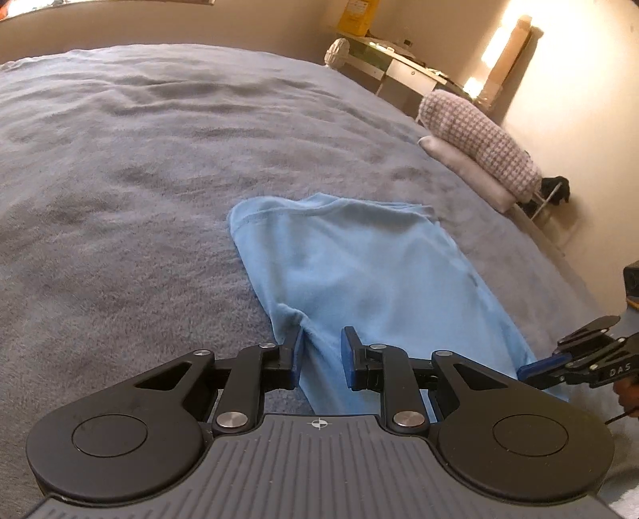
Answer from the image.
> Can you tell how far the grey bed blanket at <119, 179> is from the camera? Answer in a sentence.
Along the camera's viewing axis, the grey bed blanket at <119, 179> is 185 mm out.
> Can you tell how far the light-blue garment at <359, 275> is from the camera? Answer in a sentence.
Along the camera's viewing axis, the light-blue garment at <359, 275> is 202 mm out.
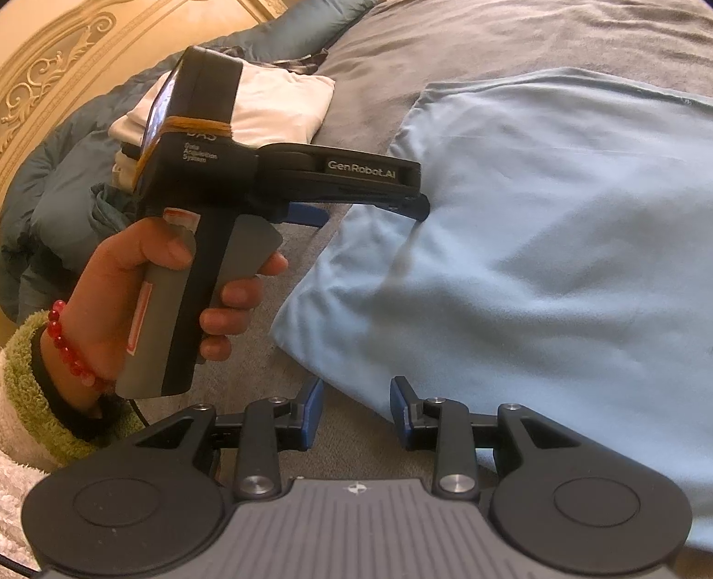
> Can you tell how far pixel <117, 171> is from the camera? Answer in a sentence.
Along the camera's viewing axis, pixel <117, 171> is 356 mm out.
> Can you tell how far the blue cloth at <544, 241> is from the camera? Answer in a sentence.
Along the camera's viewing axis, the blue cloth at <544, 241> is 162 mm out.
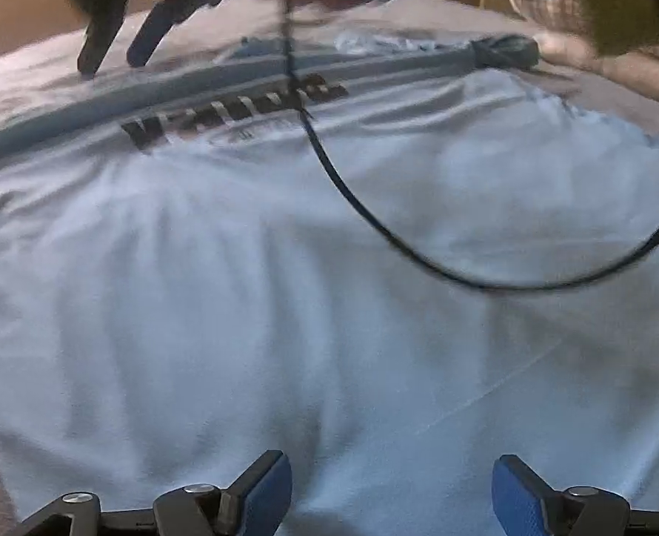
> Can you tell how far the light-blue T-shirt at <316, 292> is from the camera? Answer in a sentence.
Along the camera's viewing axis, the light-blue T-shirt at <316, 292> is 239 mm out.
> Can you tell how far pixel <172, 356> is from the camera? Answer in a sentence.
Along the camera's viewing axis, pixel <172, 356> is 208 mm out.
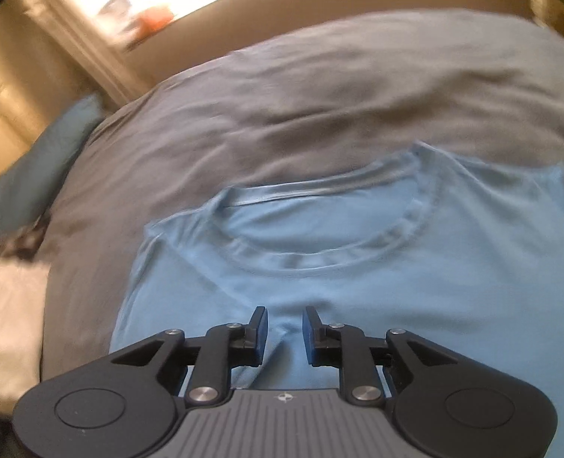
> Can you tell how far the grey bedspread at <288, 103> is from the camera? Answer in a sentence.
Along the camera's viewing axis, the grey bedspread at <288, 103> is 350 mm out.
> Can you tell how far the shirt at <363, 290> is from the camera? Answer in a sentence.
Along the camera's viewing axis, the shirt at <363, 290> is 183 mm out.
